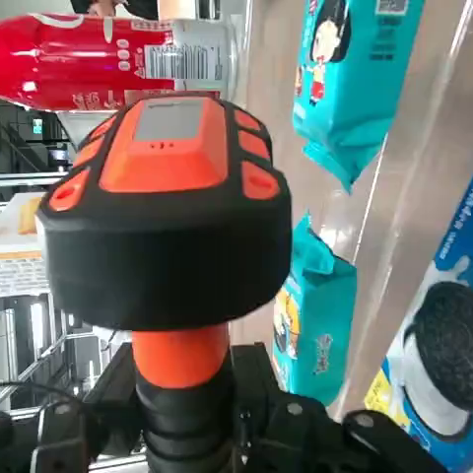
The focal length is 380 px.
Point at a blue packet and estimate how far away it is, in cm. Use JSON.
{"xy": [356, 46], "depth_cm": 14.9}
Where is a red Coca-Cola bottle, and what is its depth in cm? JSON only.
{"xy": [55, 63], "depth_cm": 20.1}
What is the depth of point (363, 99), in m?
0.16
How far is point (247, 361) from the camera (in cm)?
12.9
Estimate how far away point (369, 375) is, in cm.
22.9
